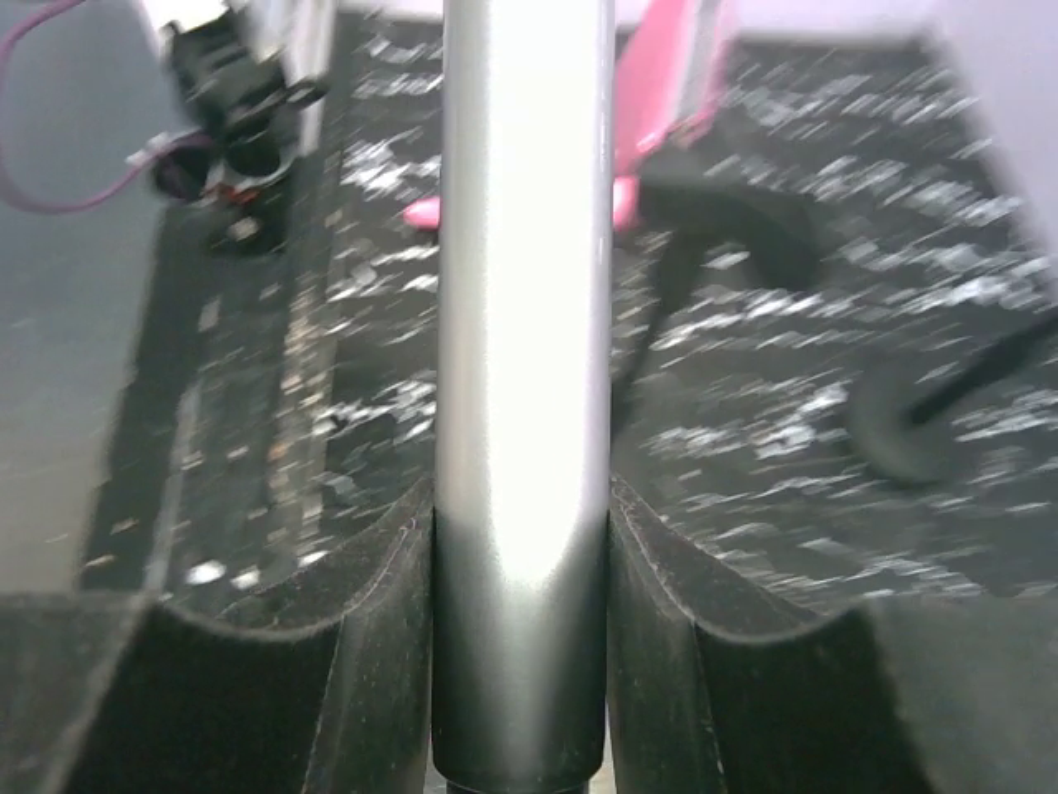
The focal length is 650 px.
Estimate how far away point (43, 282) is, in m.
0.540
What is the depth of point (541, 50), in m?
0.114
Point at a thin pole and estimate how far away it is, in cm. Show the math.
Position in the image: (526, 174)
Endpoints: (439, 395), (609, 397)
Span in pixels = √((609 − 439)² + (397 − 395)²) = 170 px
Physical span ≈ 3.1 cm
Distance = focal length × physical span ÷ span in pixels = 650 × 3.1 ÷ 170 = 11.9 cm
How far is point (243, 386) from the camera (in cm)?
51.6
